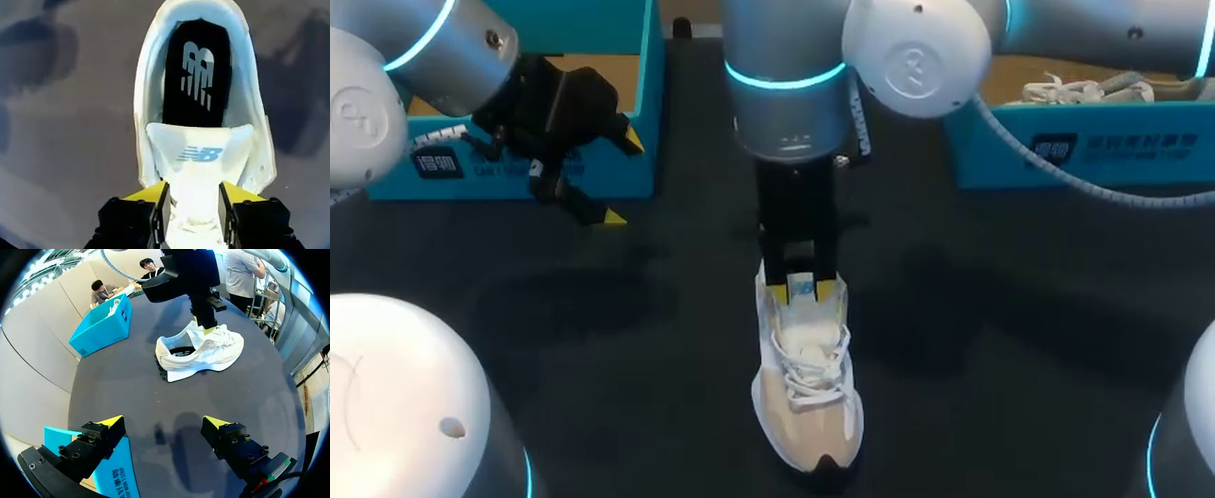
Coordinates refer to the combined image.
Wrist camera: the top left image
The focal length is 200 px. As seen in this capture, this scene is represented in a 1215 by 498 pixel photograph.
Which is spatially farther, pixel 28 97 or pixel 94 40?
pixel 28 97

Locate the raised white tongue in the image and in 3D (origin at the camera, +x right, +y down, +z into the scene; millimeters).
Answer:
(193, 154), at (18, 19, 125)

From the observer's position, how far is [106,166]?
0.248 meters

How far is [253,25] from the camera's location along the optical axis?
0.608 feet

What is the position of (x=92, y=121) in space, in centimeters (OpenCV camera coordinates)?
(-8.9, -0.2, 23.4)

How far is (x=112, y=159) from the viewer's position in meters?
0.244

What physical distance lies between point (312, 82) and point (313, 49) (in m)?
0.043

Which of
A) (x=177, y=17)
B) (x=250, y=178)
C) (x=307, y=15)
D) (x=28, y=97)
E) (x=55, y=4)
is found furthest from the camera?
(x=28, y=97)

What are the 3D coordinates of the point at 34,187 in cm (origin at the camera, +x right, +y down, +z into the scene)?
(-23.1, 11.2, 27.9)

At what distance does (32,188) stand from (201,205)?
0.303m

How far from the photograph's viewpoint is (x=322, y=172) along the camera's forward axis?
22.1cm

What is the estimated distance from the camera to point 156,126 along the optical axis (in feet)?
0.409

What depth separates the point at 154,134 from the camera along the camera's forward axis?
12.5cm

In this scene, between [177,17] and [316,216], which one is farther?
[316,216]

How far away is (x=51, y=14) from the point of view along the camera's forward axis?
0.205 m

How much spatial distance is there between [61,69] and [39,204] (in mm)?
243

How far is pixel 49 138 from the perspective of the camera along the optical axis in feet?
0.815

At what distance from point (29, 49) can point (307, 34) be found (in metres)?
0.370
